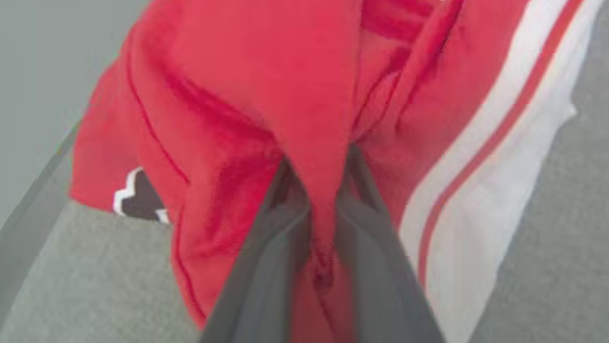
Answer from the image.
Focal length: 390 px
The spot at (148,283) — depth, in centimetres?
It's 17.8 cm away.

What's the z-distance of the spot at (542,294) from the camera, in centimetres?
It's 13.9 cm away.

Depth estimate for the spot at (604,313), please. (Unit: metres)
It's 0.133 m away.

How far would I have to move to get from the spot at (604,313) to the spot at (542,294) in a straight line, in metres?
Approximately 0.022 m.

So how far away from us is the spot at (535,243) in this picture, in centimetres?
That's 14.2 cm.

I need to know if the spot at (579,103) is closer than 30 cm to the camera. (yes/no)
Yes

